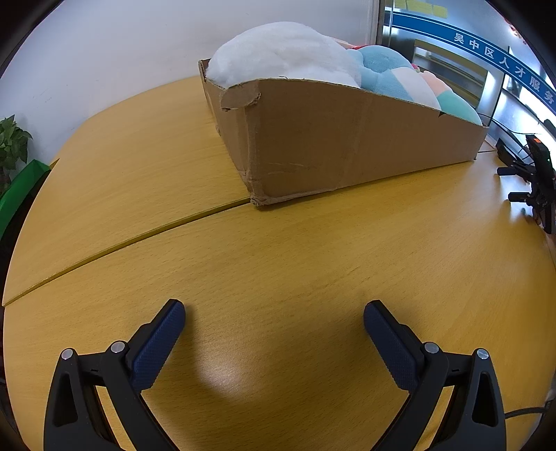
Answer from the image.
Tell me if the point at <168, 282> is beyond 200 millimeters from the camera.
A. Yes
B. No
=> B
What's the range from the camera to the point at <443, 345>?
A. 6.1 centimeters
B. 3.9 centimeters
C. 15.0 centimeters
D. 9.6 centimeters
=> D
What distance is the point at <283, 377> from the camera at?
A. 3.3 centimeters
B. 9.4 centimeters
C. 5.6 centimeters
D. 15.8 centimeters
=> B
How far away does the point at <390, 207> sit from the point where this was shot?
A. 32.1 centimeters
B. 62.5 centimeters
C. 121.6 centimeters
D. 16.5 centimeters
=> D
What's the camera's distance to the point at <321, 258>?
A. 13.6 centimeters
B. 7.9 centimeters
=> A
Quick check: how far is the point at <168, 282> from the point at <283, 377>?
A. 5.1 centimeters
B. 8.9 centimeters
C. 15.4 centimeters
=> B
